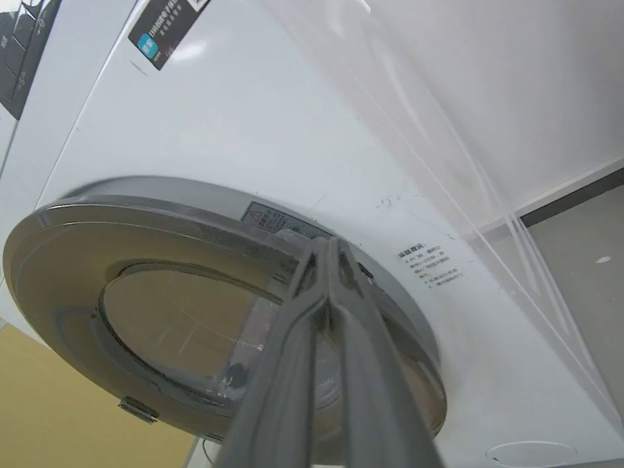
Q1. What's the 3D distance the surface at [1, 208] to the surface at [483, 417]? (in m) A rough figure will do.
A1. 0.58

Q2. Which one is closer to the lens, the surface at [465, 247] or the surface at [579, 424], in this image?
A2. surface at [465, 247]

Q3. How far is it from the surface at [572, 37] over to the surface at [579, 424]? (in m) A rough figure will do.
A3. 0.59

